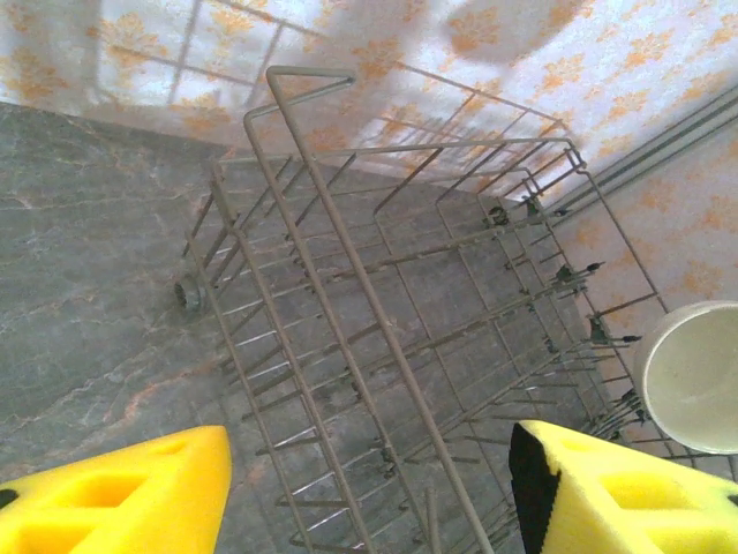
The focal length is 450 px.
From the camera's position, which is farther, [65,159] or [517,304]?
[517,304]

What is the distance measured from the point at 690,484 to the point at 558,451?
1.8 centimetres

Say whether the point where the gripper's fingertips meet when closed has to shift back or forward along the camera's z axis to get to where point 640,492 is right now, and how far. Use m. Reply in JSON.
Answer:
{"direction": "back", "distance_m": 0.023}

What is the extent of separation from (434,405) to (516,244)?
1.097 ft

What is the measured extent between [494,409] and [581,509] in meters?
0.520

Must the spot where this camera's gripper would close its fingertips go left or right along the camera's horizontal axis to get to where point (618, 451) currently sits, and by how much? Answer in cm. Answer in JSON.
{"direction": "right", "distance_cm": 4.2}

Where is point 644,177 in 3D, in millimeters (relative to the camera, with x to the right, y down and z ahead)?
(445, -160, 713)

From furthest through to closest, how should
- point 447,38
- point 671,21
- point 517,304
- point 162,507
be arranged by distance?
point 517,304 → point 671,21 → point 447,38 → point 162,507

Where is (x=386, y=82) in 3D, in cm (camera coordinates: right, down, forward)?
(2.5, -20.5, 47.4)

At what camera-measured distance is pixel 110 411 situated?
1.128ft

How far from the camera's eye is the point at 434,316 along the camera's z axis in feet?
1.844

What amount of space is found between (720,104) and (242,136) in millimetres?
632

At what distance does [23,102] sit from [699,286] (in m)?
0.845

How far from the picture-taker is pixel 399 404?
1.583 feet

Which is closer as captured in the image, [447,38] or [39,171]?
[39,171]

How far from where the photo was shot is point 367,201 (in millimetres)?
584

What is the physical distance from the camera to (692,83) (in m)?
0.577

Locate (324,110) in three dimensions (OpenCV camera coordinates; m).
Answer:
(-0.042, -0.183, 0.493)

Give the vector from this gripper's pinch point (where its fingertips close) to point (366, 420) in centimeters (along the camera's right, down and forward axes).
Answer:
(0.1, 10.8, 35.9)

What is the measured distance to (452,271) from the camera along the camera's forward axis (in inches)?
24.13

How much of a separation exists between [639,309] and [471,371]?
0.353 metres

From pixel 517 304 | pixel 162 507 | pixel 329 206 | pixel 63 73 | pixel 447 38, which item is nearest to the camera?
pixel 162 507

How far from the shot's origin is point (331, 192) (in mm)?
561

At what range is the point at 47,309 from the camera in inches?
13.77

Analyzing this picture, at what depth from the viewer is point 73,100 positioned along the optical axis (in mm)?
412

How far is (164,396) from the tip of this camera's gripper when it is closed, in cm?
32.5
